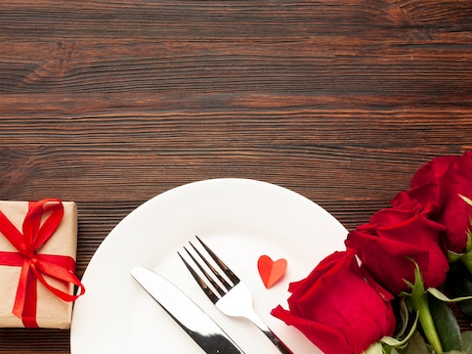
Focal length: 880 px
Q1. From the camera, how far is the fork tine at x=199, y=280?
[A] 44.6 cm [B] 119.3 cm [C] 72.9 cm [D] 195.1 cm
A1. [C] 72.9 cm

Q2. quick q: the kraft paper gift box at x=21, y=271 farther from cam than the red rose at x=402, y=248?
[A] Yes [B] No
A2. [A] Yes

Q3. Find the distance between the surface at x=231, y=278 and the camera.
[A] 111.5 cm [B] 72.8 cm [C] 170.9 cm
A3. [B] 72.8 cm

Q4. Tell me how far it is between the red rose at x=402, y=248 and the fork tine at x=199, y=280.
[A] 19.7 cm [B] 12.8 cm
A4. [A] 19.7 cm

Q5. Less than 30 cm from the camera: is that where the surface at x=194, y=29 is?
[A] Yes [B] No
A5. [B] No

